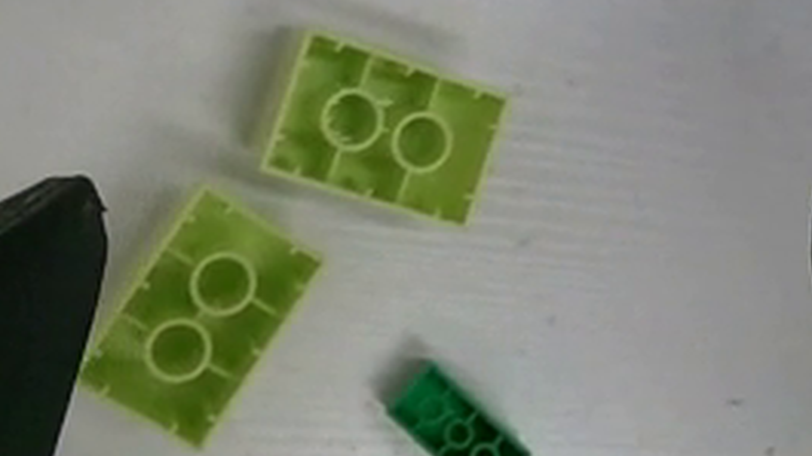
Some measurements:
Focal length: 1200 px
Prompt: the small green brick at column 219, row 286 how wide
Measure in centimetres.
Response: Somewhere near 3.0 centimetres.

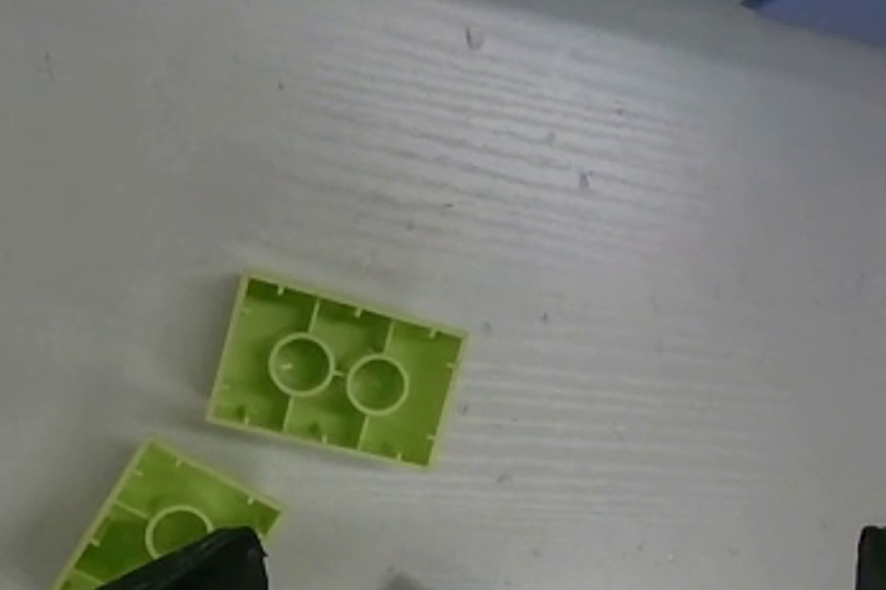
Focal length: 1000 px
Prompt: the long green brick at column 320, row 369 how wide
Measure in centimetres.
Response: Somewhere near 3.0 centimetres.

